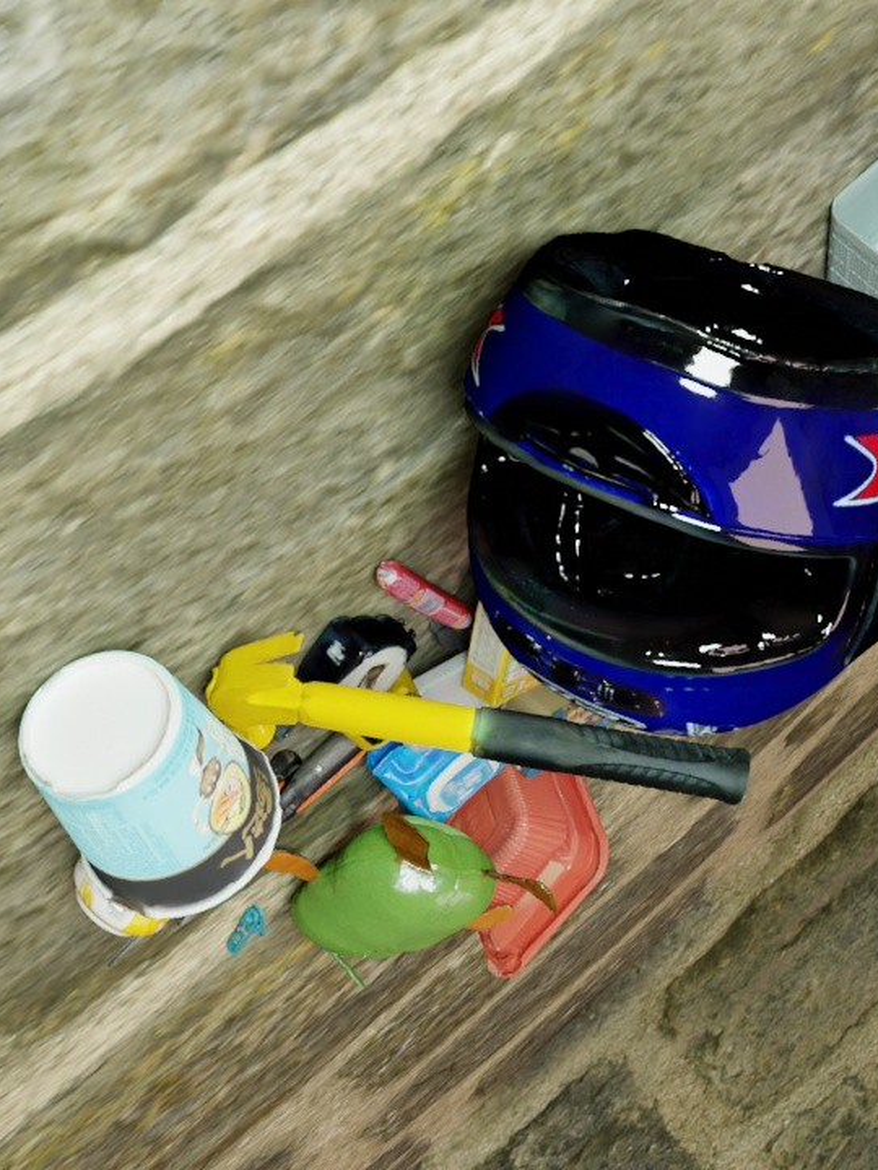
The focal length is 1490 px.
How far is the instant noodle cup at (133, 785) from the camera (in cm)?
74.1
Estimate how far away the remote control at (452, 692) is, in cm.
103.7
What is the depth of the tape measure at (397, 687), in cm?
96.0
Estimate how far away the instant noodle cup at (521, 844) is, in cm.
125.1
